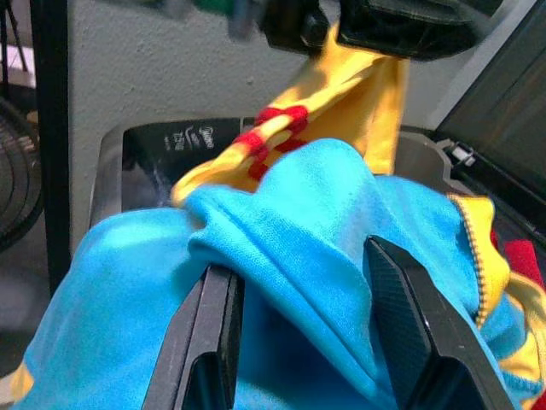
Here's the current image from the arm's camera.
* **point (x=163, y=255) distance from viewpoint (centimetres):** 12.4
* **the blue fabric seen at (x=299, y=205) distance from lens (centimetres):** 10.3
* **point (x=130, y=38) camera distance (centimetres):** 42.0
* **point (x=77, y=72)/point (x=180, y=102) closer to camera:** point (x=77, y=72)
